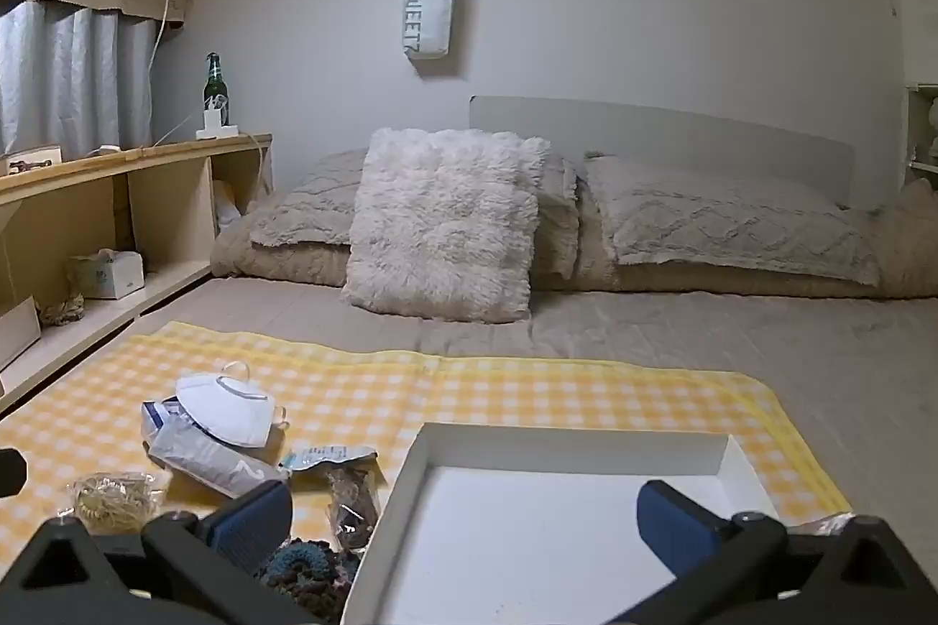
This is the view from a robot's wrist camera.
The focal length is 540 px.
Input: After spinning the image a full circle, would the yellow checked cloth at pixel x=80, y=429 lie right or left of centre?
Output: Left.
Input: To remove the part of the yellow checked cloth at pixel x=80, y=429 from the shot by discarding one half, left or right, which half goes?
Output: Left.
